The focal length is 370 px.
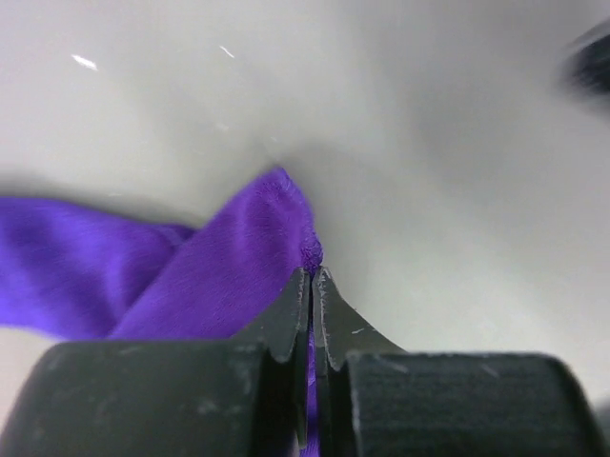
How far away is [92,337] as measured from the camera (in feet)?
0.65

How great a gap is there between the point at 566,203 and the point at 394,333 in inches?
4.10

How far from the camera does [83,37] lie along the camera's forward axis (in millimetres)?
187

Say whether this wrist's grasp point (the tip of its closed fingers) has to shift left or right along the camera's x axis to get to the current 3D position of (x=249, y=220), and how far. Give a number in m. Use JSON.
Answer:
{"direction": "left", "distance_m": 0.030}

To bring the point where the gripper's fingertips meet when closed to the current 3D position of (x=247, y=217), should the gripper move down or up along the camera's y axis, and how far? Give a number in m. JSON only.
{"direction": "up", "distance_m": 0.025}

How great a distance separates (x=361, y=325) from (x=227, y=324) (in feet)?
0.33

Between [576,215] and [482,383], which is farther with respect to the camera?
[576,215]

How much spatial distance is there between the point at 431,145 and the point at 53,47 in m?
0.20

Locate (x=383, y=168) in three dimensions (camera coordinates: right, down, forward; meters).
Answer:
(0.035, -0.029, 0.179)

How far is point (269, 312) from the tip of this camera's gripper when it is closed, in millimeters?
52

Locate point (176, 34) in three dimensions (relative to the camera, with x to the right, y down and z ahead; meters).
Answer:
(-0.065, -0.094, 0.179)

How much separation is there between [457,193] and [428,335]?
0.08m

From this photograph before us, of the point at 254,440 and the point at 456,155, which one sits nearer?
the point at 254,440

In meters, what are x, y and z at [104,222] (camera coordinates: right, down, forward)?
(-0.108, -0.004, 0.195)

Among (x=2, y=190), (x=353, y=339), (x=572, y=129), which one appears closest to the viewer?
(x=353, y=339)

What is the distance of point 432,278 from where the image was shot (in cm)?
18.9

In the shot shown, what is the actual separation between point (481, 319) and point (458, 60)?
126 mm

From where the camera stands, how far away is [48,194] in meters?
0.21

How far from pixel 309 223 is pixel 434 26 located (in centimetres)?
10.1

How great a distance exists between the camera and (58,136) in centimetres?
20.4

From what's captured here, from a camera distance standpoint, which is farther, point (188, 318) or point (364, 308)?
point (364, 308)

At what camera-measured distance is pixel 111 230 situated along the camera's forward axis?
19.4 centimetres

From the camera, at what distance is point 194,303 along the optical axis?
0.577 ft

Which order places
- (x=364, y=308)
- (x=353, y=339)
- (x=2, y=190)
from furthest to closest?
(x=2, y=190) > (x=364, y=308) > (x=353, y=339)

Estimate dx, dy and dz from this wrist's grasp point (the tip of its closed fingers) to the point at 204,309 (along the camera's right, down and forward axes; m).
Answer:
(-0.051, 0.019, 0.026)

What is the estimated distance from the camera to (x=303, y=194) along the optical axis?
18.8 centimetres

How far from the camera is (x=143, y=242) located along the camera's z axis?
0.628 ft
